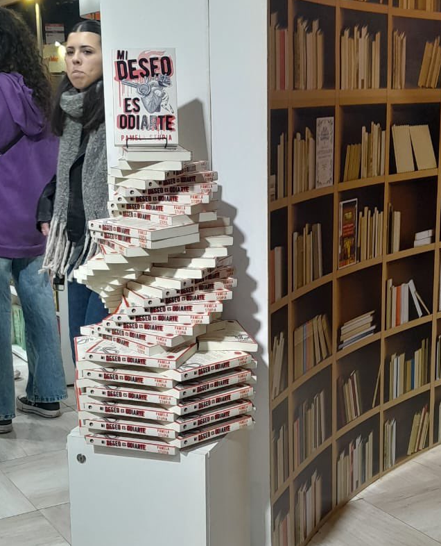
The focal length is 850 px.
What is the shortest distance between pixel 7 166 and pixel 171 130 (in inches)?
62.8

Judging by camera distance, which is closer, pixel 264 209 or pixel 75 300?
pixel 264 209

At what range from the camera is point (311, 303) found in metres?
2.92

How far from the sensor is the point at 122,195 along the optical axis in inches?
98.0

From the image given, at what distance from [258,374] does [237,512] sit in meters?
0.41

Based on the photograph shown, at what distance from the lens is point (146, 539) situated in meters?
2.34

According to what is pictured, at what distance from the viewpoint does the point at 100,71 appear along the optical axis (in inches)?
127

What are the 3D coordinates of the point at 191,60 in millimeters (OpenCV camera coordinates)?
(-88, -636, 2555)

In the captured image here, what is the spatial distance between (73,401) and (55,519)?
128 centimetres

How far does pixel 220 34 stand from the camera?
249 cm

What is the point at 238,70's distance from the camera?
2.48 meters

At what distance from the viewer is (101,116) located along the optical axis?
3.19 m

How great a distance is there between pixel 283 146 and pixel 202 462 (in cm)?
98

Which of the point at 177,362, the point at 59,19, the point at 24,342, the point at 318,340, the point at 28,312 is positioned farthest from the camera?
the point at 59,19

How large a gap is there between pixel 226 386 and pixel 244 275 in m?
0.37

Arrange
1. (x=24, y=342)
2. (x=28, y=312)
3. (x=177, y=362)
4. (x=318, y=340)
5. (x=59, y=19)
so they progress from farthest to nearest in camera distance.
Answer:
(x=59, y=19) → (x=24, y=342) → (x=28, y=312) → (x=318, y=340) → (x=177, y=362)

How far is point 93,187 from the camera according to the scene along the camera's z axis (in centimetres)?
317

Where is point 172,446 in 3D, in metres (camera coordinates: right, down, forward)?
(-0.13, 0.45, 2.24)

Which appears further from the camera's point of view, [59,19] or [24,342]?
[59,19]

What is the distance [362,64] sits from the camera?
3108 mm

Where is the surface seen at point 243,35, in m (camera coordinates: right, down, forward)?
(0.06, -0.68, 2.45)

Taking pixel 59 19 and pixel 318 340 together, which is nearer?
pixel 318 340

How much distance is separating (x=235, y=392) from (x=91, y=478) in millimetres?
468
